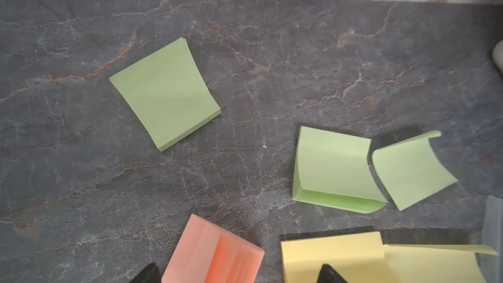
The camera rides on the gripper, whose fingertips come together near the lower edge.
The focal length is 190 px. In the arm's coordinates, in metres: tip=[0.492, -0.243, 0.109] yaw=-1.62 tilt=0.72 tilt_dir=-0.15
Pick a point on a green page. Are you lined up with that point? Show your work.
Green page: pixel (161, 86)
Going straight down, the gripper lands at: (228, 247)
Offset right in the image ≈ -0.068 m
Offset up in the image ≈ 0.143 m
Image right, in the arm's axes = (cos(yaw), sin(yaw)) = (cos(-1.62), sin(-1.62)) = (-0.049, -0.999)
Image up, in the arm's axes = (-sin(yaw), cos(yaw)) = (0.999, -0.049)
Move = offset right * image right + offset up * image up = -0.068 * (-0.049, -0.999) + 0.143 * (0.999, -0.049) = (0.146, 0.061) m
Target = tip + move = (0.492, -0.243) + (0.146, 0.061) = (0.638, -0.182) m
Length of the move = sqrt(0.146^2 + 0.061^2) = 0.158 m
Lined up (within 0.02 m)? 0.158 >= 0.02, so no
